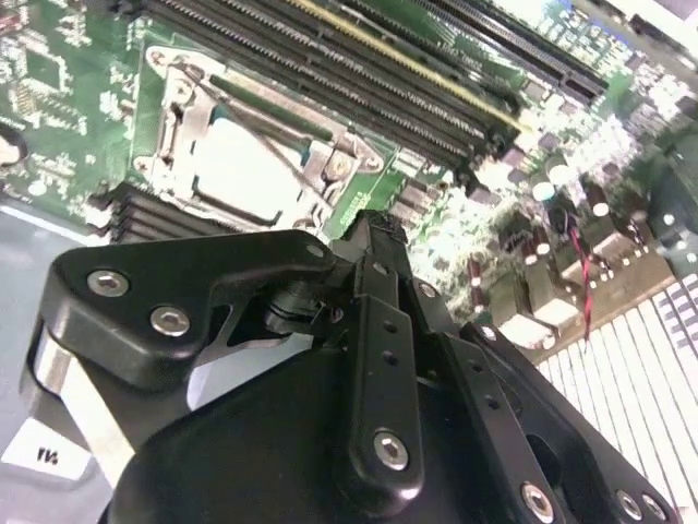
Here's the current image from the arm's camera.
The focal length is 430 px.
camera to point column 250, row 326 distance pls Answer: 4.1in
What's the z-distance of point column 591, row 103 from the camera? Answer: 5.7in
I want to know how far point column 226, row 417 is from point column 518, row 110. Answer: 5.3in
